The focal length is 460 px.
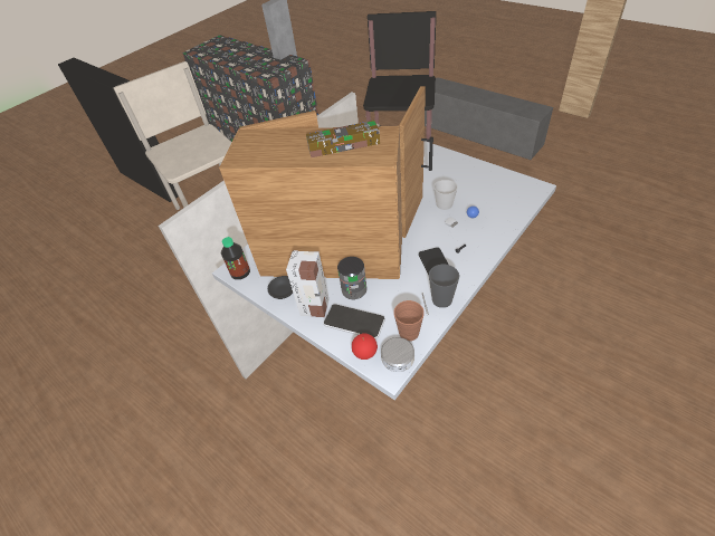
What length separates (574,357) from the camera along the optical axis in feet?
6.83

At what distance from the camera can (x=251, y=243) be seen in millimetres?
1298

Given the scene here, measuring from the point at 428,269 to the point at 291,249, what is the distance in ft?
1.33

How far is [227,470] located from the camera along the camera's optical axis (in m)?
1.88

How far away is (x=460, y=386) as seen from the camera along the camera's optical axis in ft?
6.68

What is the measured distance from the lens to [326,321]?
49.60 inches

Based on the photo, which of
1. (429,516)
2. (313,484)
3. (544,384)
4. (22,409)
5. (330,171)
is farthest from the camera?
(22,409)

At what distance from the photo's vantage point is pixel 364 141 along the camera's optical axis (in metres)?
1.10

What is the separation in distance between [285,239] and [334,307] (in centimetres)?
23.5

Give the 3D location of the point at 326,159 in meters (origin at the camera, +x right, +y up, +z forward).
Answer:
(-0.074, 0.261, 1.095)

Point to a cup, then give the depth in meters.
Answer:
(442, 188), 1.537 meters

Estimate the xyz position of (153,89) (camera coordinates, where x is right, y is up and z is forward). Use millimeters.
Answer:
(-1139, 996, 2556)

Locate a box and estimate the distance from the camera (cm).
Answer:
(343, 139), 108.5 cm

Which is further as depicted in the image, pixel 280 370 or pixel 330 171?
pixel 280 370

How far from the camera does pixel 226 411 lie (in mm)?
2058

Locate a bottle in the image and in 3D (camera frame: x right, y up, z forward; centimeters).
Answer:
(235,259), at (-35.8, 2.5, 134.0)

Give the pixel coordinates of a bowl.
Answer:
(279,287)

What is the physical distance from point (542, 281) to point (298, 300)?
5.273 ft

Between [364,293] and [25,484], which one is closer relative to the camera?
[364,293]

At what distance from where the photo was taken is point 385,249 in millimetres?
1259

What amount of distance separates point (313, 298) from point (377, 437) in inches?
37.89
